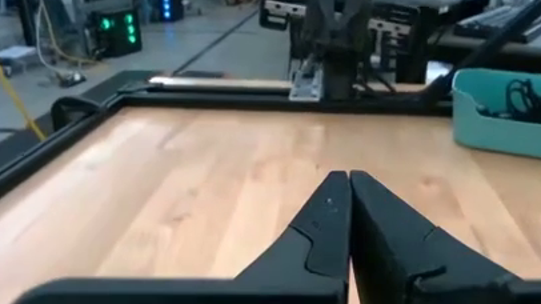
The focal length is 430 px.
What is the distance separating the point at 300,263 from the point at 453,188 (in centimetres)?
45.7

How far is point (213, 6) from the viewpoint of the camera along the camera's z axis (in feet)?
19.811

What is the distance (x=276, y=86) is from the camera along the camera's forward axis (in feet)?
2.565

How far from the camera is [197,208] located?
1.489 ft

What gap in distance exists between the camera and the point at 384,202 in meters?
0.086

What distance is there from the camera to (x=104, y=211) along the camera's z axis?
17.84 inches

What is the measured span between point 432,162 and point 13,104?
11.416 ft

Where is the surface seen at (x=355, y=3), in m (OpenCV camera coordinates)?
(0.095, -0.166, 0.469)

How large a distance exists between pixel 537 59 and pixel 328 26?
56.5cm

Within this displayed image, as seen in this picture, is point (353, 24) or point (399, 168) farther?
point (399, 168)

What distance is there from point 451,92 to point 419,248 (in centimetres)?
66.8

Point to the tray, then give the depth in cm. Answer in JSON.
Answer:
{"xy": [535, 136], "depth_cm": 51.2}

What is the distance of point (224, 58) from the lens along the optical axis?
4.345m

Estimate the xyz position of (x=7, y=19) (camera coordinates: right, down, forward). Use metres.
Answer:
(-3.058, -1.551, 5.154)

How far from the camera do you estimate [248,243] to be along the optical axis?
15.74 inches

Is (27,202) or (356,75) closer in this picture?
(27,202)

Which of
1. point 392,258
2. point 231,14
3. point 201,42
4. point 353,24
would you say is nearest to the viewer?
point 392,258

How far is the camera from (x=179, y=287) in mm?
37
